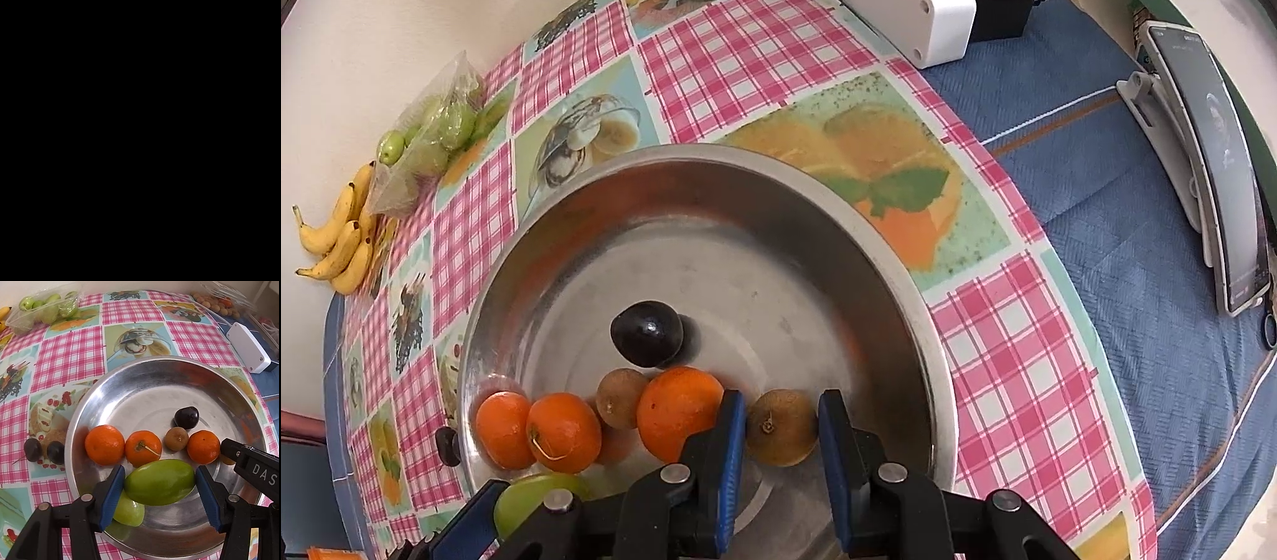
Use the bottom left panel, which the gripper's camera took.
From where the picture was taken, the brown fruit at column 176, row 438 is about 6.1 in away.
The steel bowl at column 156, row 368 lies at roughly 7.3 in from the camera.
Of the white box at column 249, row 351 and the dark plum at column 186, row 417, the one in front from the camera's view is the dark plum.
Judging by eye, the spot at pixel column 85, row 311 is 10.9 in from the camera.
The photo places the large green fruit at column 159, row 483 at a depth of 3.9 in.
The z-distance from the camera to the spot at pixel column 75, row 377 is 8.0 in.
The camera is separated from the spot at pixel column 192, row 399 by 7.8 in.
